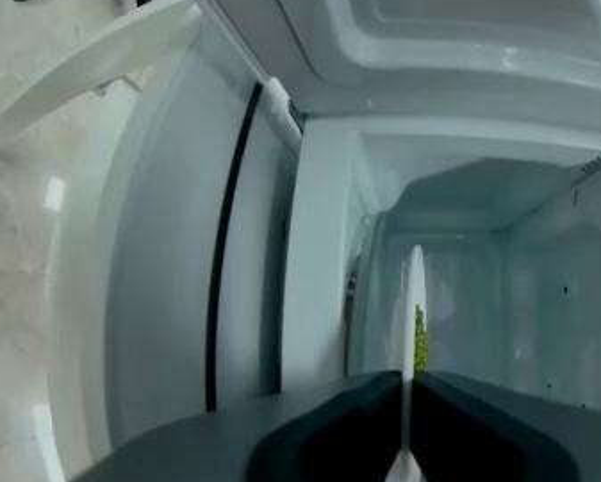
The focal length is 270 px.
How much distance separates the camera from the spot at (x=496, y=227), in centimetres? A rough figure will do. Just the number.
29

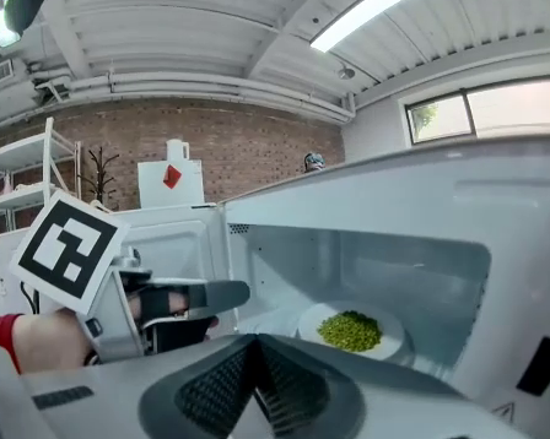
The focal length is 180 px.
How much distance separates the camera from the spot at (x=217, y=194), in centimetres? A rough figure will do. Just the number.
201

